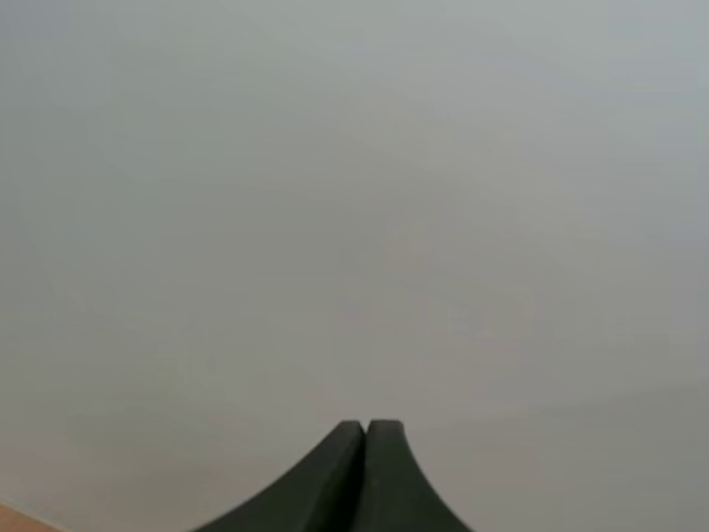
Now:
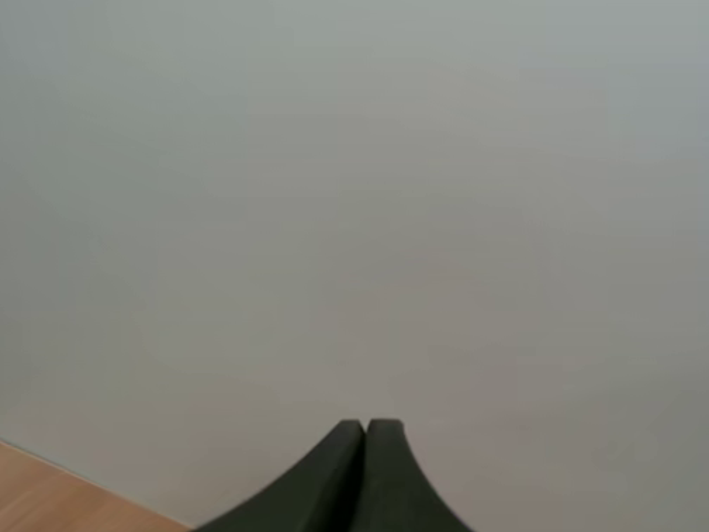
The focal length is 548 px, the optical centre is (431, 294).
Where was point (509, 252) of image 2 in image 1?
[414, 281]
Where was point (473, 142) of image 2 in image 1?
[386, 169]
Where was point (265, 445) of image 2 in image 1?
[149, 452]
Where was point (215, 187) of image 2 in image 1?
[112, 180]
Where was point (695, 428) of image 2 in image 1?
[577, 463]
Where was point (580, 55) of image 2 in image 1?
[496, 98]
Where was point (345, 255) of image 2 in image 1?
[247, 266]
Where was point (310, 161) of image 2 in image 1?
[216, 166]
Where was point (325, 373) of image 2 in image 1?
[219, 383]
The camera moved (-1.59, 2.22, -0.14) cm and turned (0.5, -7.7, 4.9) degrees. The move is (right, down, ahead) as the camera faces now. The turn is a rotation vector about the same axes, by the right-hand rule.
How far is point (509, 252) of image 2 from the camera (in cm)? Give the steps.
Same point in image 1: (414, 281)
Lens distortion: small
Without the rotation = (414, 281) rotated by (-0.5, 7.7, -4.9) degrees = (487, 284)
Shift in y = 284 - 252 = 32 px
Pixels from centre = 284 - 294 = -10 px
Depth = (focal length × move down - pixels from centre × move ahead) / shift = (548 × 2.22 - (-10) × (-0.14)) / 32 = (1216.56 - 1.4) / 32 = 1215.16 / 32 = 38.0 cm
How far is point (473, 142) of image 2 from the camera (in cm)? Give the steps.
Same point in image 1: (386, 169)
Lens distortion: small
Without the rotation = (386, 169) rotated by (-0.5, 7.7, -4.9) degrees = (449, 176)
Shift in y = 176 - 142 = 34 px
Pixels from centre = 176 - 294 = -118 px
Depth = (focal length × move down - pixels from centre × move ahead) / shift = (548 × 2.22 - (-118) × (-0.14)) / 34 = (1216.56 - 16.52) / 34 = 1200.04 / 34 = 35.3 cm
